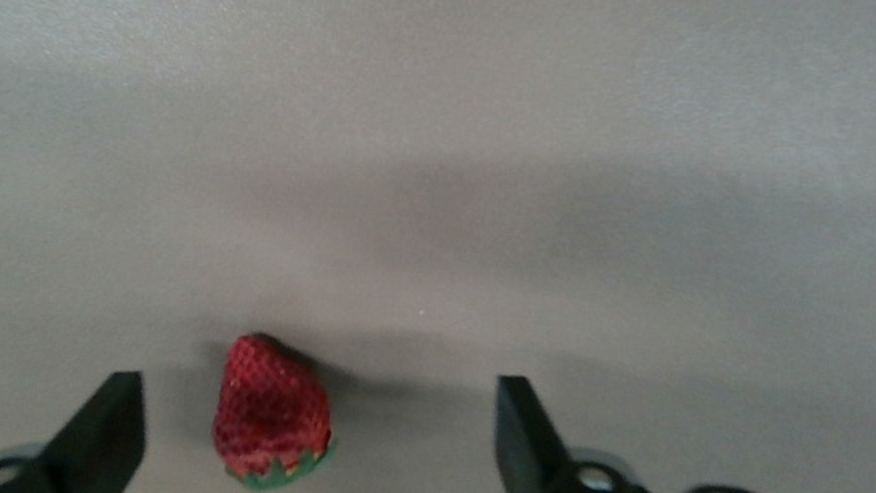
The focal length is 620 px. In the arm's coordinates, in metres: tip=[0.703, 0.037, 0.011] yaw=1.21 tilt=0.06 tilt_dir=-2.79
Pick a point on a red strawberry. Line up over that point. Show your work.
Red strawberry: pixel (273, 420)
Going straight down, the gripper lands at: (328, 385)
Gap right in the image ≈ -0.012 m
Gap up in the image ≈ -0.005 m
Image right, in the arm's axes = (cos(yaw), sin(yaw)) = (cos(1.21), sin(1.21)) = (0.353, 0.936)
Image up, in the arm's axes = (-sin(yaw), cos(yaw)) = (-0.936, 0.353)
Move = gap right × image right + gap up × image up = -0.012 × (0.353, 0.936) + (-0.005) × (-0.936, 0.353) = (0.000, -0.013) m
Target = tip + move = (0.703, 0.037) + (0.000, -0.013) = (0.703, 0.024) m
Distance to move = √(0.000² + (-0.013)²) = 0.013 m
Lined up before moving (within 0.02 m)? 0.013 < 0.02, so yes
